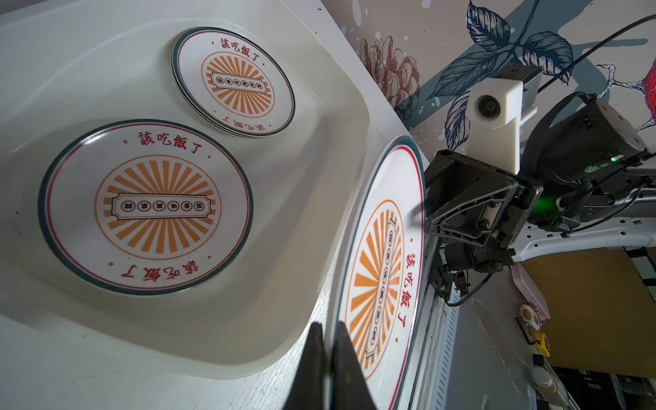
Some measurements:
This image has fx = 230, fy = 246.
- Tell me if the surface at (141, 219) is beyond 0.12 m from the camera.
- yes
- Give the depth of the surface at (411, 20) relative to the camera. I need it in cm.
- Roughly 62.3 cm.
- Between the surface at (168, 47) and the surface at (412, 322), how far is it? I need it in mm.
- My estimate is 426 mm.
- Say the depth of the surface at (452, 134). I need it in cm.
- I'd say 71.9 cm.
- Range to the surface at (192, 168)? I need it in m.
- Roughly 0.281 m.
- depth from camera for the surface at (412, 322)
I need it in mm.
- Roughly 206 mm from the viewpoint.
